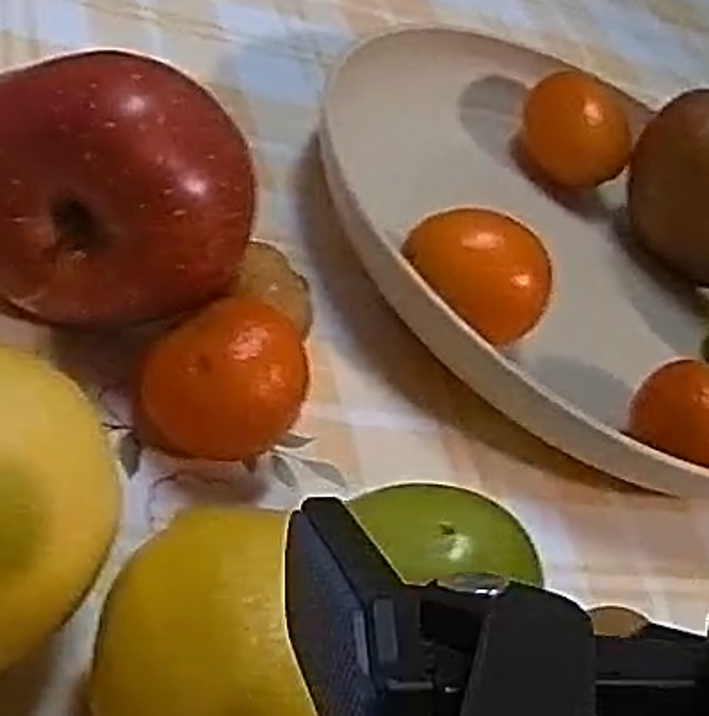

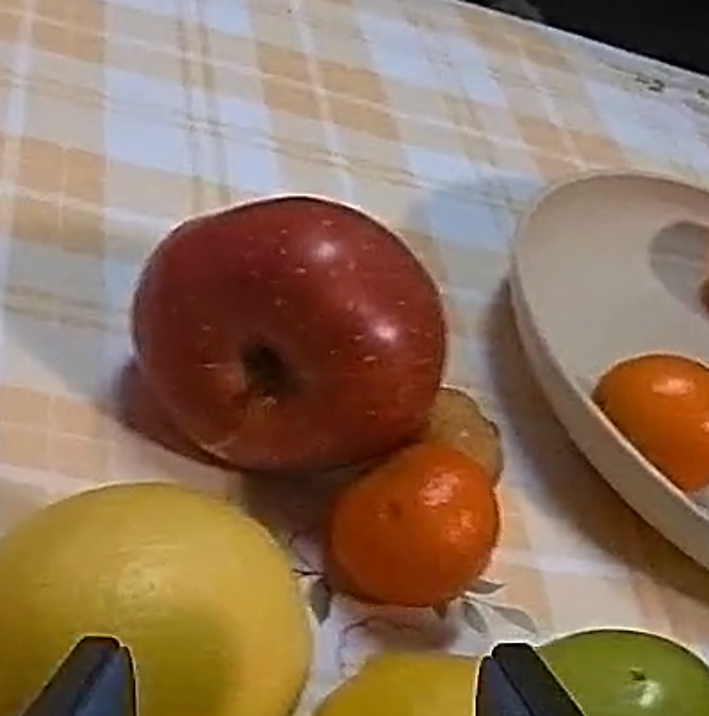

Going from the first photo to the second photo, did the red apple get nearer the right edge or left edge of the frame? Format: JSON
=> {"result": "right edge"}
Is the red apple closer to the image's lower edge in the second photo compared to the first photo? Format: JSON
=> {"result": "yes"}
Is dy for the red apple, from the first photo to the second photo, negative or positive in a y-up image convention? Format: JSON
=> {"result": "negative"}
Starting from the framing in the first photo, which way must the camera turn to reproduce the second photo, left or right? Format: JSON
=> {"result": "left"}
